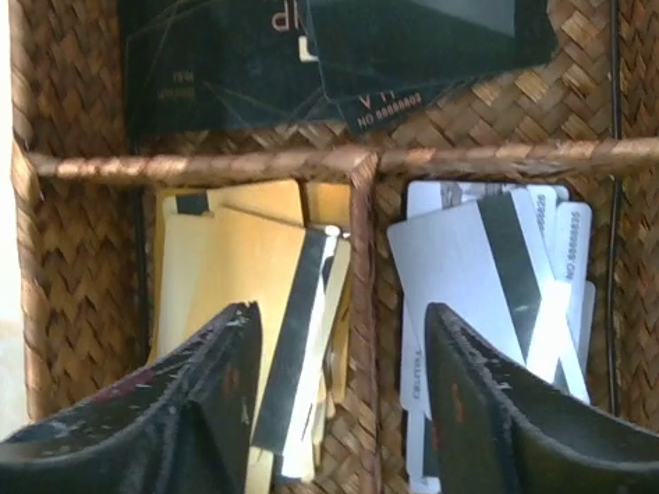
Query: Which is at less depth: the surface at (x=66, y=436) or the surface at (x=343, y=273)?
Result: the surface at (x=66, y=436)
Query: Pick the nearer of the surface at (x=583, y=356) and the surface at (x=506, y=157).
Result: the surface at (x=506, y=157)
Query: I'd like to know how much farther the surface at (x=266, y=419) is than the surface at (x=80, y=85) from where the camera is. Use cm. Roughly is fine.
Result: 3 centimeters
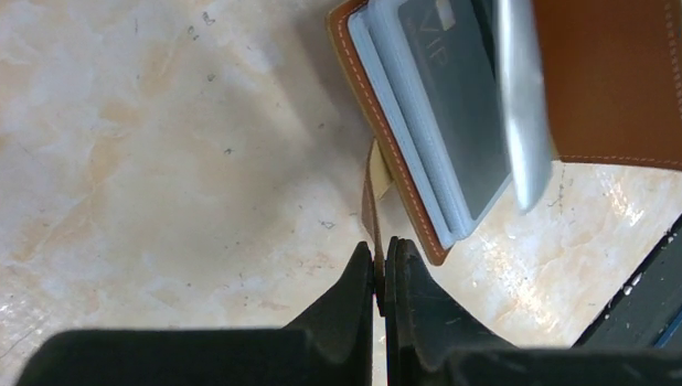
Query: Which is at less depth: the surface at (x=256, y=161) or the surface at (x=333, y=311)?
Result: the surface at (x=333, y=311)
